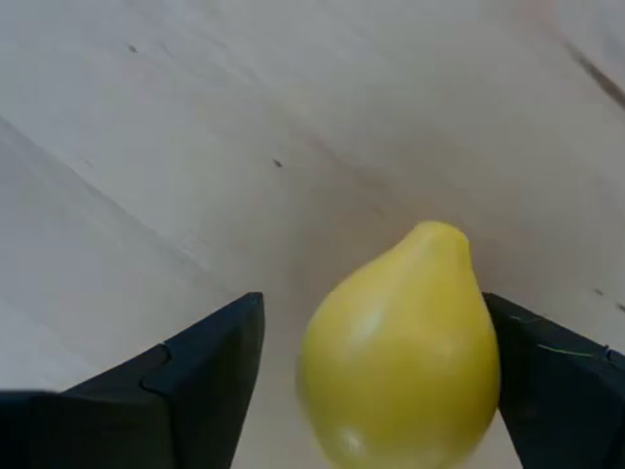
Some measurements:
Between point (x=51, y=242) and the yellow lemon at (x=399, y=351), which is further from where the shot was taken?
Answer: Point (x=51, y=242).
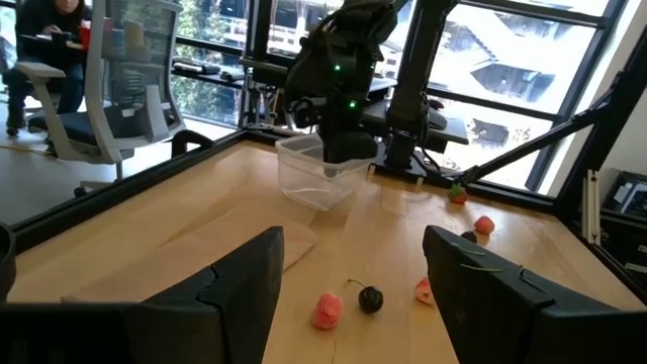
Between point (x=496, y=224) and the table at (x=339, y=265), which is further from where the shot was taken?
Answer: Point (x=496, y=224).
